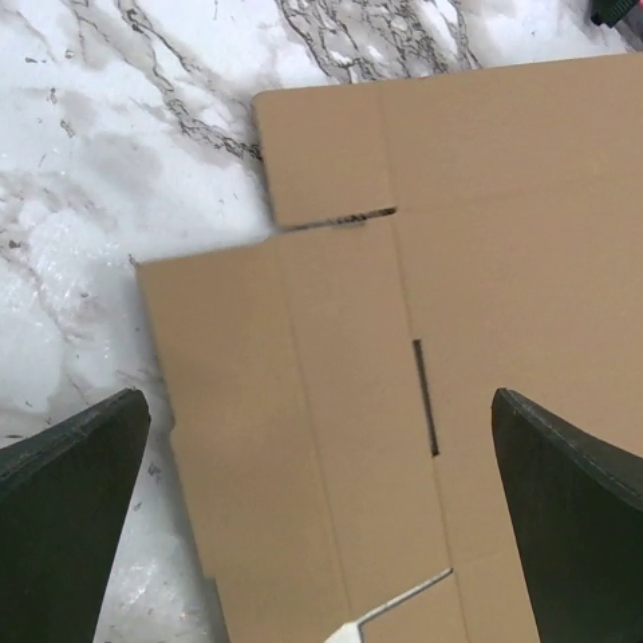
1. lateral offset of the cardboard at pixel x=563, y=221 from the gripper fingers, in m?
Right by 0.117 meters.
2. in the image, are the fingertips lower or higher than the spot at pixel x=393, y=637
Higher.
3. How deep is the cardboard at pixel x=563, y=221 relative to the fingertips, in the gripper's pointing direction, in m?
0.144 meters.
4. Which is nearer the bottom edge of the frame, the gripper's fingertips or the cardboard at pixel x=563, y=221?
The gripper's fingertips.
